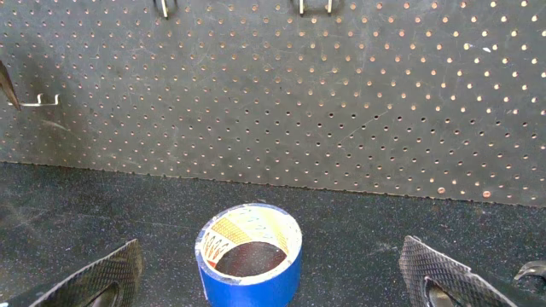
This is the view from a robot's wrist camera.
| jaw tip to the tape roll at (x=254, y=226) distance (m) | 0.182 |
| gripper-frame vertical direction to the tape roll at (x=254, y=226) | down |
